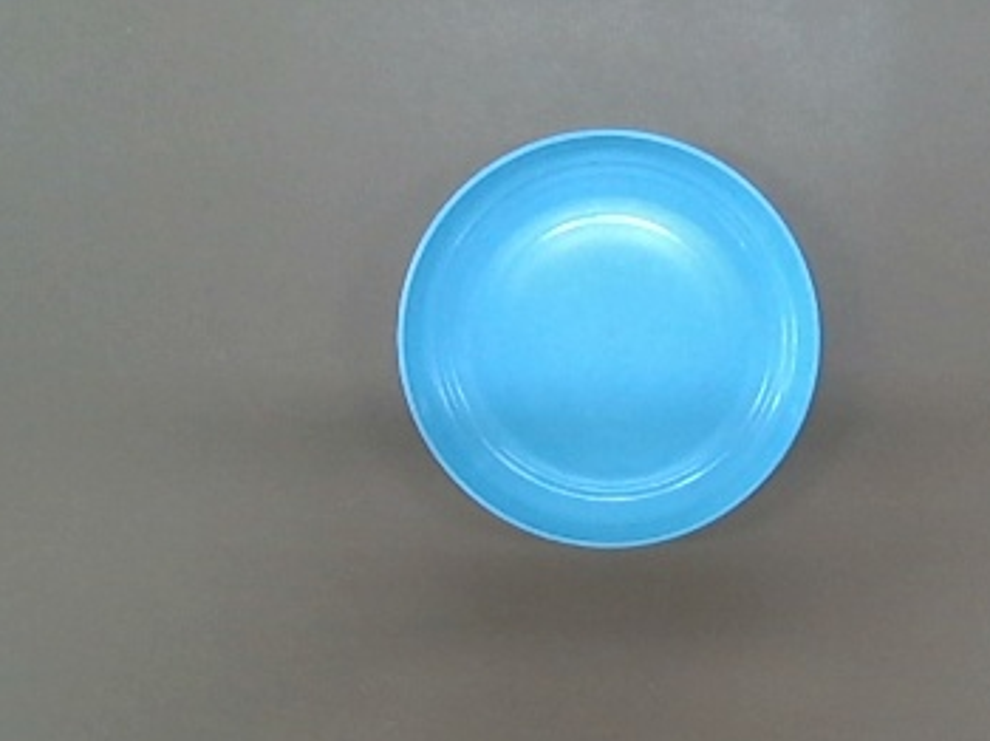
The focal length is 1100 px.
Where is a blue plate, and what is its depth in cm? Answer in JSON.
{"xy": [609, 312], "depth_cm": 52.9}
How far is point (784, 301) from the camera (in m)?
0.519
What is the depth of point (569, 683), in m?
0.573
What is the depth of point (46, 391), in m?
0.542
